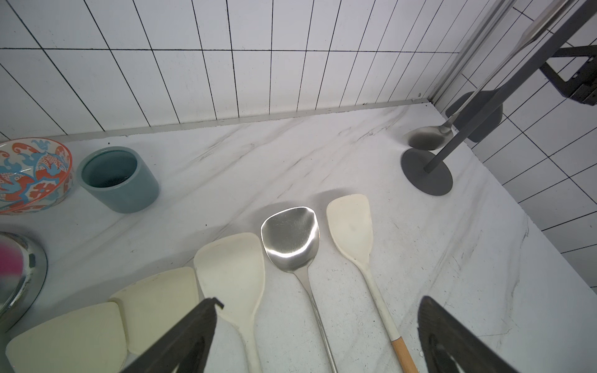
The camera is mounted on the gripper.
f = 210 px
Input: For alignment with the wooden handle, would you move the gripper left or right?
[A] right
[B] left
Output: A
Input: Give me the depth of the wooden handle.
[A] 0.154 m
[B] 0.311 m
[C] 1.270 m
[D] 0.628 m
Output: B
Input: which way to nudge the arm for the steel spoon at 291,228, left or right
[A] left
[B] right
Output: A
